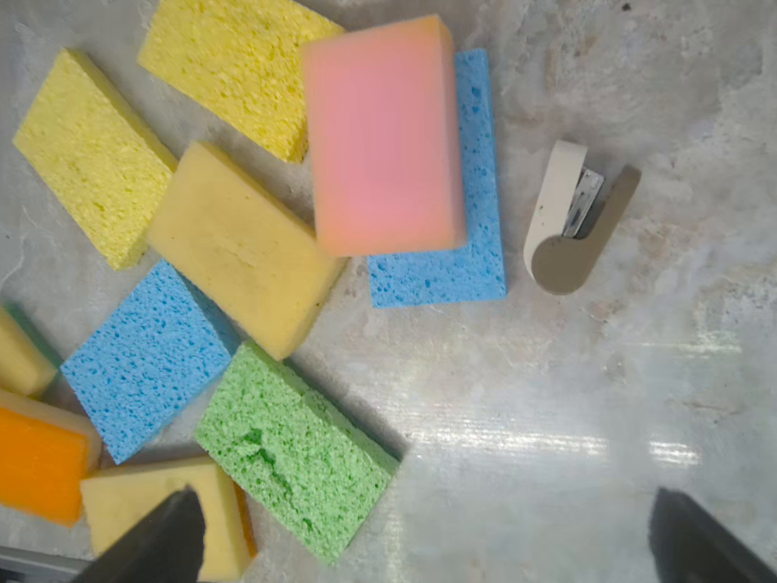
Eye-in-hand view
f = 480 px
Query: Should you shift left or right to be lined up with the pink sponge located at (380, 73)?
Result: left
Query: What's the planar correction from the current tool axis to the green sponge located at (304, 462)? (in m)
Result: left by 0.079; down by 0.148
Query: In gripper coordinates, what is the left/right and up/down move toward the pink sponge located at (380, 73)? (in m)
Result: left by 0.028; up by 0.053
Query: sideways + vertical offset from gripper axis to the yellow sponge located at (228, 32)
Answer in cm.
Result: left by 12.5; up by 6.6
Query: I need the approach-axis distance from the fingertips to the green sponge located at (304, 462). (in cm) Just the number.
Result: 13.8
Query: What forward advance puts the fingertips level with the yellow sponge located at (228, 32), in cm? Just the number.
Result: 24.4
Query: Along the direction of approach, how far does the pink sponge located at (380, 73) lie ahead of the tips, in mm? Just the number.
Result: 182
